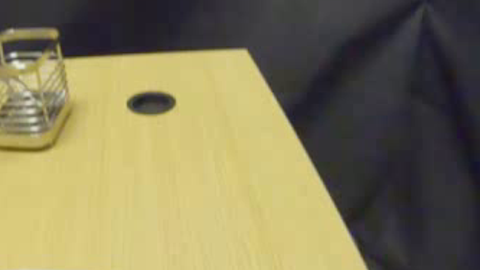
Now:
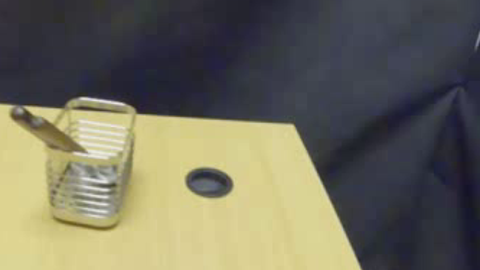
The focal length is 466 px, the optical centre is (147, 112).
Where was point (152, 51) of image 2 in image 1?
[102, 4]
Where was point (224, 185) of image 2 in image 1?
[167, 105]
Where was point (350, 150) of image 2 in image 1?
[327, 81]
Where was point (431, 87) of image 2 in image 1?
[396, 8]
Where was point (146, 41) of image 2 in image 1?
out of view
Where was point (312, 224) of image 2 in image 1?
[260, 132]
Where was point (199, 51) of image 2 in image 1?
out of view
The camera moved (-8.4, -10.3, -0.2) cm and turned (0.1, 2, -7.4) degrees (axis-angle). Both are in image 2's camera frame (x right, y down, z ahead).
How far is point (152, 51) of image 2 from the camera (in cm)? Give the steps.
Match in image 1: (102, 4)
Lens distortion: too large to triangulate
Depth by eye ≈ 77.9 cm
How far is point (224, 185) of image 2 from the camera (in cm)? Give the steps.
Match in image 1: (167, 105)
Lens distortion: too large to triangulate
Depth by eye ≈ 53.1 cm
